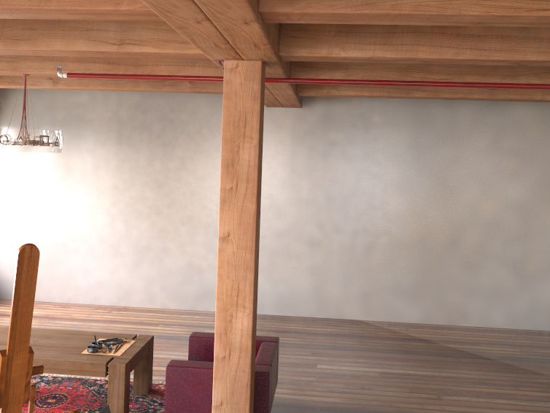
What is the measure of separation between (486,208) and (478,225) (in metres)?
0.27

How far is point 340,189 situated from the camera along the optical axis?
9.54 meters

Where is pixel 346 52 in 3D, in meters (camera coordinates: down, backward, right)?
(-1.15, -4.80, 0.54)

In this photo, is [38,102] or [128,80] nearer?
[128,80]

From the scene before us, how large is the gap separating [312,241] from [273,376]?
12.8ft

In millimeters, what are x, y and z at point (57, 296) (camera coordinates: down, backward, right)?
(1375, -10005, -3326)

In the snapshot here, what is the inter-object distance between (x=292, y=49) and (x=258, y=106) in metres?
0.50

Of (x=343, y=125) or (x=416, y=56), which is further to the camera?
(x=343, y=125)

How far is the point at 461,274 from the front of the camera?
31.1 ft

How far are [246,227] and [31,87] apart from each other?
464cm

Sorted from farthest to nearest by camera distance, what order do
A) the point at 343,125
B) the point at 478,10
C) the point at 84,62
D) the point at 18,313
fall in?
the point at 343,125, the point at 84,62, the point at 478,10, the point at 18,313

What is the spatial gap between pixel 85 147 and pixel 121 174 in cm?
70

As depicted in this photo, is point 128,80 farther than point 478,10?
Yes

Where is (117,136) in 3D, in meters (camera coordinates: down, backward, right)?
(-1.07, -9.75, -2.40)

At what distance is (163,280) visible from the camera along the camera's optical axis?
9856 millimetres

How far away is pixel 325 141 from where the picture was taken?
950 centimetres

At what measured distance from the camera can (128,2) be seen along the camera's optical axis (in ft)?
11.3

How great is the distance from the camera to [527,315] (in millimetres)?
9459

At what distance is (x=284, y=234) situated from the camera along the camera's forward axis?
9654mm

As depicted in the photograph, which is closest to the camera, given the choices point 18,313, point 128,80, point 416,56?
point 18,313

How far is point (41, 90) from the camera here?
32.1 feet

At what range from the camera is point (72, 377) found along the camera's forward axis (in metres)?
6.75

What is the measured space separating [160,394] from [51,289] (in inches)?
171
